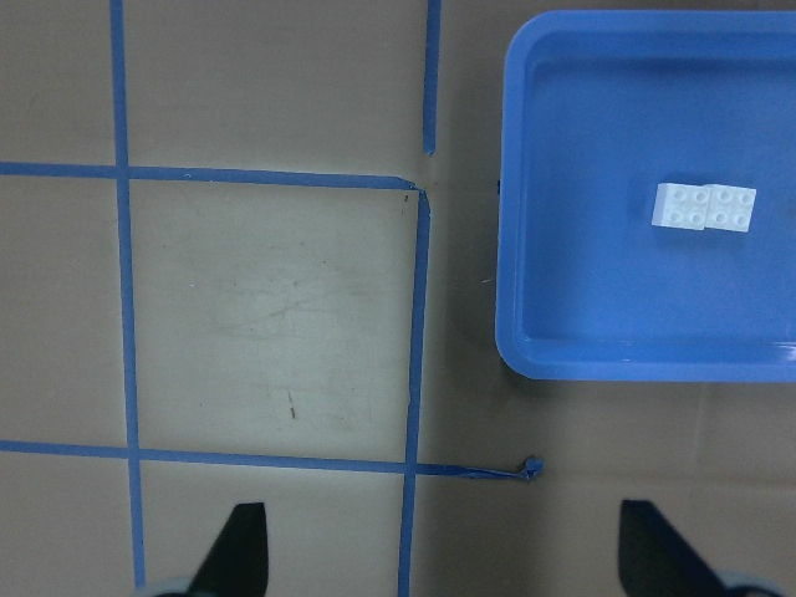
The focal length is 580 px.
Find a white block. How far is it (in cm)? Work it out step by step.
Pixel: (680, 204)
Opposite edges: (656, 203), (707, 209)
Apparent size = sqrt((707 - 656)**2 + (209 - 203)**2) = 51 px
Physical size ~ 3.6 cm
Distance = focal length * physical size / apparent size = 580 * 3.6 / 51 = 40.9 cm
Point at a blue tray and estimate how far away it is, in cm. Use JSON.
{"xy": [626, 102], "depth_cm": 43.4}
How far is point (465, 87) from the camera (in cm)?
44.0
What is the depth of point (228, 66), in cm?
44.2
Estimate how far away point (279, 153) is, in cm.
45.3
